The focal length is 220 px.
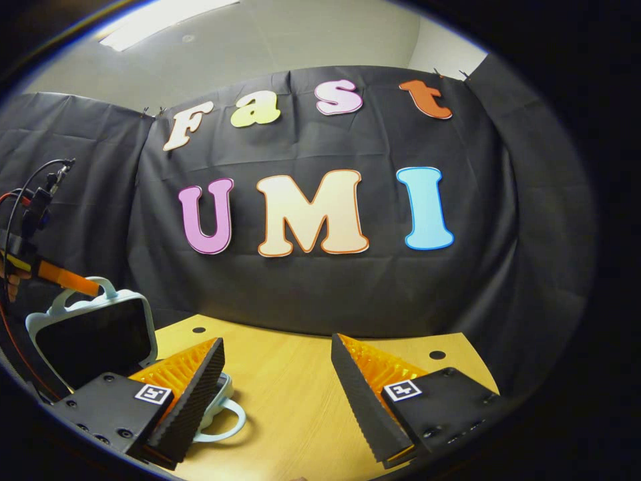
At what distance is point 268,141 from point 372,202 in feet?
1.510

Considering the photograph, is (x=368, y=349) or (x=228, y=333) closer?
(x=368, y=349)

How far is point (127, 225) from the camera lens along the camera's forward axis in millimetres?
712

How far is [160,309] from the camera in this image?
68.7 centimetres

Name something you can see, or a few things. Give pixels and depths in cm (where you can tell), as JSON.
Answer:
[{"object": "counter", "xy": [291, 393], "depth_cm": 37.1}, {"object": "suitcase", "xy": [91, 331]}]

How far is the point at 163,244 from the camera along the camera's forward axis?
72.6 centimetres

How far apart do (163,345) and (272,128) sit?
1.001 meters

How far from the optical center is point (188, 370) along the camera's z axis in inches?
3.13

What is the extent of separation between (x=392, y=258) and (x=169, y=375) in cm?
65.6

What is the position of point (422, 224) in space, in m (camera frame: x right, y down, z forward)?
(0.336, -0.058, 0.640)

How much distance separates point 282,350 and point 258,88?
1.240 metres

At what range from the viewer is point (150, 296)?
2.251 ft

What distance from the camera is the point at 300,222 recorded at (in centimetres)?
68.5

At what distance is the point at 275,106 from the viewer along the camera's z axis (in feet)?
2.398

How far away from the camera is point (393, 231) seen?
0.655 m

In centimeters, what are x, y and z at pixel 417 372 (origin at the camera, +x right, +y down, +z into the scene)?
(5.7, 7.8, 8.6)

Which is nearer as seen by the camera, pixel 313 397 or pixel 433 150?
pixel 313 397

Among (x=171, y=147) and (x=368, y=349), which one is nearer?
(x=368, y=349)
